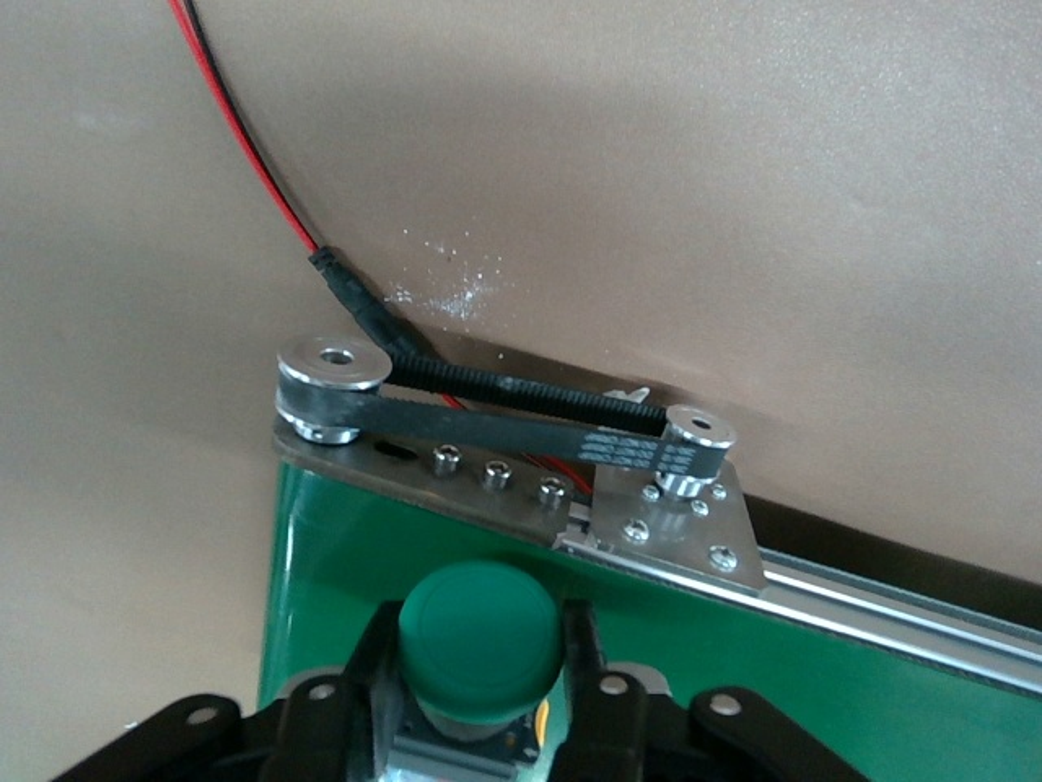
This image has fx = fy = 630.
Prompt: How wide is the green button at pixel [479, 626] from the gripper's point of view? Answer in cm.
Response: 3.5 centimetres

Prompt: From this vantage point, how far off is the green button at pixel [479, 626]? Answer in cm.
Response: 13.8 centimetres

